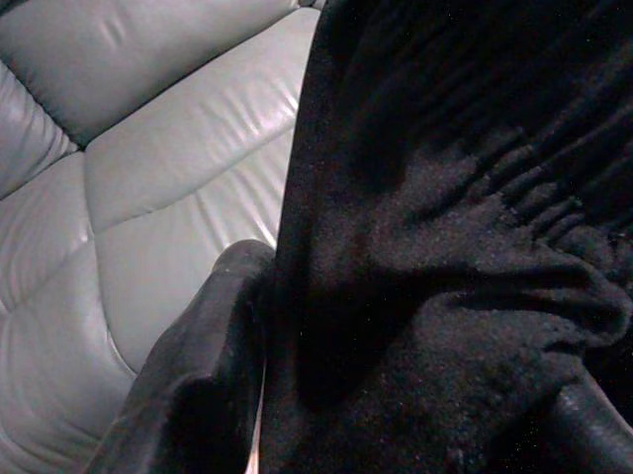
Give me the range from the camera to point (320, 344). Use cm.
7.6

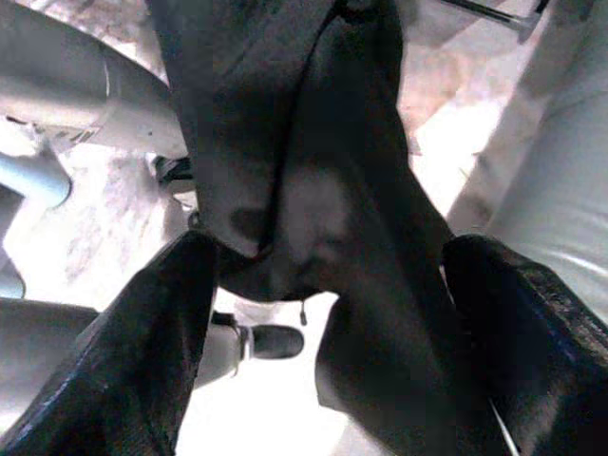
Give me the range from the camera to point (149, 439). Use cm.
6.1

